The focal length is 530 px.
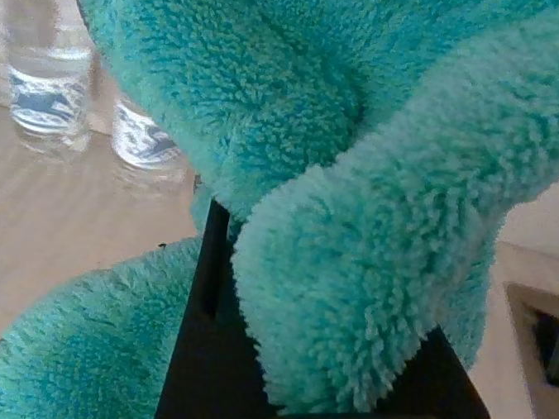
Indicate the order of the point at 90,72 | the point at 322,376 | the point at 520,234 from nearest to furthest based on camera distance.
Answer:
the point at 322,376 < the point at 90,72 < the point at 520,234

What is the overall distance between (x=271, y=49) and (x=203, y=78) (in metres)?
0.014

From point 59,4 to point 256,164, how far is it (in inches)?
13.32

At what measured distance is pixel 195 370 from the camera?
7.1cm

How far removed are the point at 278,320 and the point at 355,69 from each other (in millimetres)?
52

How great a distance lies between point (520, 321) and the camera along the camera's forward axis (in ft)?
1.479

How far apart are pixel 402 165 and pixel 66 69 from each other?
1.243 feet

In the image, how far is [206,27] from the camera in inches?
3.44

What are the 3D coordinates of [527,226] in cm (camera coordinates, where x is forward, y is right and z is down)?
(50.8, 22.8, 1.5)

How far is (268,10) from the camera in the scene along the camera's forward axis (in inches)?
3.78

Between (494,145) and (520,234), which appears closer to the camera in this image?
(494,145)

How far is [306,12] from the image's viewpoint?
0.096m

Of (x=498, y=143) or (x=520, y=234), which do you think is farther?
(x=520, y=234)

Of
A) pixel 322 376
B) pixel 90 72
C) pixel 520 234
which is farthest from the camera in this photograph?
pixel 520 234

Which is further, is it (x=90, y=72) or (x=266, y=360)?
(x=90, y=72)

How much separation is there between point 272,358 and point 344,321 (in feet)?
0.035

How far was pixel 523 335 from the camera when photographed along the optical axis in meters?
0.441

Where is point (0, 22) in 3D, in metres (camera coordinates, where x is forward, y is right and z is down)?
(0.421, -0.232, -0.155)

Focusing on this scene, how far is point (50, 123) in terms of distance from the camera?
1.347 ft

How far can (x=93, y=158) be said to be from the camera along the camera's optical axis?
45.7 centimetres

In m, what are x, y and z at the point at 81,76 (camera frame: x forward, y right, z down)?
(0.402, -0.155, -0.104)

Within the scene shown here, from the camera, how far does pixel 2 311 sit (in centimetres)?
34.1
